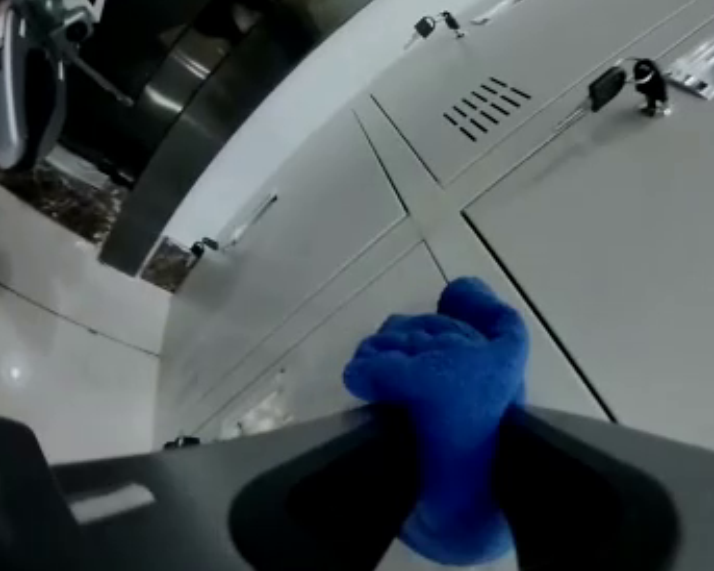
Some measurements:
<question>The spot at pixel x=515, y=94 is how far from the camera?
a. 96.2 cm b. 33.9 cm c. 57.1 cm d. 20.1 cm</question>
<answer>d.</answer>
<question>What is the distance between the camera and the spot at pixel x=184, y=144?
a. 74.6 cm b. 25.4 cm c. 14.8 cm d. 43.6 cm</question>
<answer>d.</answer>
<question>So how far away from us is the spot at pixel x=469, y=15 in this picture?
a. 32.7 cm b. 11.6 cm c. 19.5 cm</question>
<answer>a.</answer>
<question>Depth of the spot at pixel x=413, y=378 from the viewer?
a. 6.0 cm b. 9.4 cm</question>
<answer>b.</answer>
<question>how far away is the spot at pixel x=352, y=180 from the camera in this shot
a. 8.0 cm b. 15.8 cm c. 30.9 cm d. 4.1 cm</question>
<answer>c.</answer>
